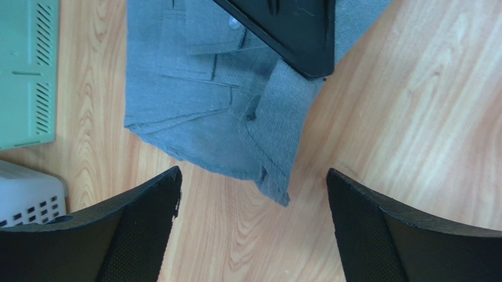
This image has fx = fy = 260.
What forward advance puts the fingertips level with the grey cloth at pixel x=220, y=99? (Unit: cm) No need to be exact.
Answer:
around 8 centimetres
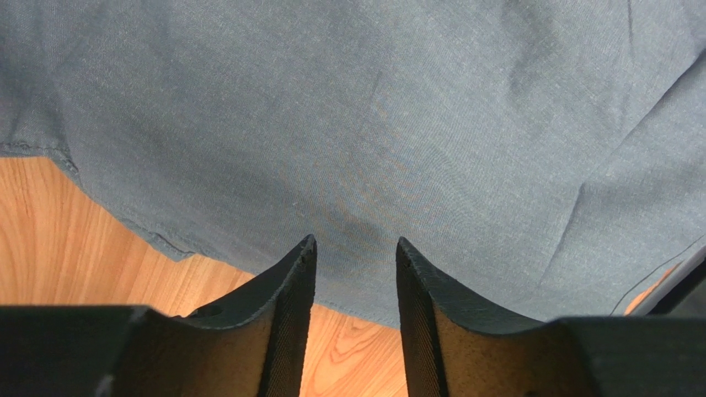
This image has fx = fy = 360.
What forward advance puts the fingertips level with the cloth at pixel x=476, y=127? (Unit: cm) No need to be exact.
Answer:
around 7 centimetres
